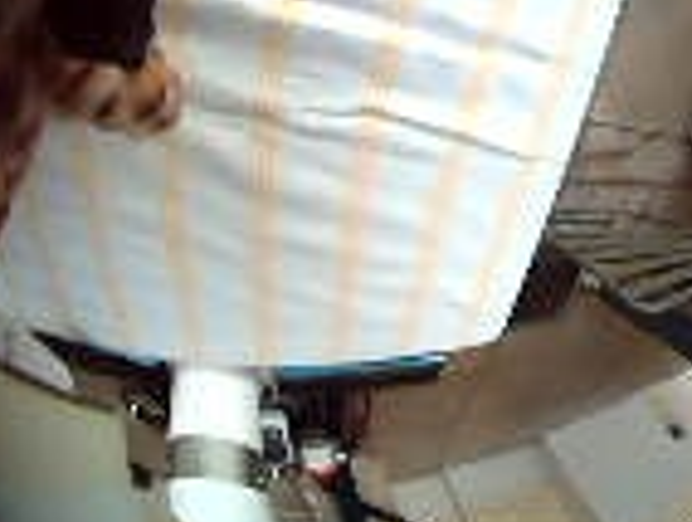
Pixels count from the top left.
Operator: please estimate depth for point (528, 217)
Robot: Relative to the camera, point (528, 217) sits at a depth of 289 millimetres.
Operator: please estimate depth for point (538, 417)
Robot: From the viewpoint of this photo, point (538, 417) is 2586 millimetres away.
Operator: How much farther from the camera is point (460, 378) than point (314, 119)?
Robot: The depth gap between point (314, 119) and the farther point (460, 378) is 1688 millimetres.
